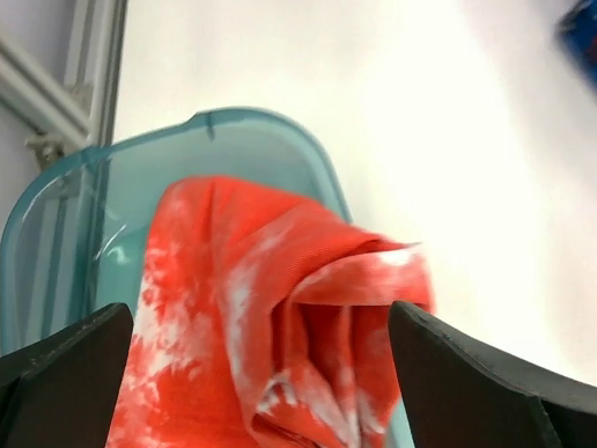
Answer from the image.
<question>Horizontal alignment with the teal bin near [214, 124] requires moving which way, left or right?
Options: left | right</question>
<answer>left</answer>
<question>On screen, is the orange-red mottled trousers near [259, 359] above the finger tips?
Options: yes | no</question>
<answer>no</answer>
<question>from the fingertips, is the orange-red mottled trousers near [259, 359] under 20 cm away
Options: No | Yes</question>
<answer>Yes</answer>
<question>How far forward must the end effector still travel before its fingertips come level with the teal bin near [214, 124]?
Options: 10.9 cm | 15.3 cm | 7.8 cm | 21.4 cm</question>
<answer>21.4 cm</answer>
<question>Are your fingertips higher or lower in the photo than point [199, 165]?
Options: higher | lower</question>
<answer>lower</answer>
